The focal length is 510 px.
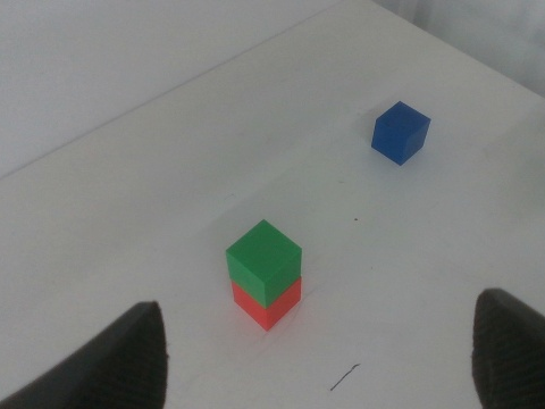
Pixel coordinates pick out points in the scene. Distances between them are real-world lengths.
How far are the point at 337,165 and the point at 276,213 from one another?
0.364 ft

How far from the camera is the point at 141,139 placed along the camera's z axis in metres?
0.732

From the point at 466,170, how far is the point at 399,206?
0.109 m

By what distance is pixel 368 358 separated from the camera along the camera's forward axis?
0.513 meters

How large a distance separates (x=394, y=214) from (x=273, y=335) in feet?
0.693

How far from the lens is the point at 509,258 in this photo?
56.9cm

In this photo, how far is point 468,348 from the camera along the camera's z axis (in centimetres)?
50.9

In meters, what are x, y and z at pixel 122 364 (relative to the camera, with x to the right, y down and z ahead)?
(-0.027, 0.029, 0.096)

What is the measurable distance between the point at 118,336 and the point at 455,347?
0.480m

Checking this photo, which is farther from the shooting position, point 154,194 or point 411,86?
point 411,86

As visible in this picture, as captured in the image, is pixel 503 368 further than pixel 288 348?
No

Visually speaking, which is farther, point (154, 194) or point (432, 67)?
point (432, 67)

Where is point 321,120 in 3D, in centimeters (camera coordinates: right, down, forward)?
(7.1, -12.0, 73.2)

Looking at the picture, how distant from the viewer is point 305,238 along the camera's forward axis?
610 millimetres

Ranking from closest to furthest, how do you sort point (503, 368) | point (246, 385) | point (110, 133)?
point (503, 368)
point (246, 385)
point (110, 133)

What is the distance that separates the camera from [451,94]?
74.7cm

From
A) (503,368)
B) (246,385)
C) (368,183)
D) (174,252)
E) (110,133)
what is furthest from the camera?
(110,133)

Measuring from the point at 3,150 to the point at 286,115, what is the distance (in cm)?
36.0

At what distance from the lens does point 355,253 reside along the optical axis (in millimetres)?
590

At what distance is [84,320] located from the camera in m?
0.564

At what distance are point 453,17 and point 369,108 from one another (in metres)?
0.350

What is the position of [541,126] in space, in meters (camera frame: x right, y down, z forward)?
(0.373, -0.109, 0.692)

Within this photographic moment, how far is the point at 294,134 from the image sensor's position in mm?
720
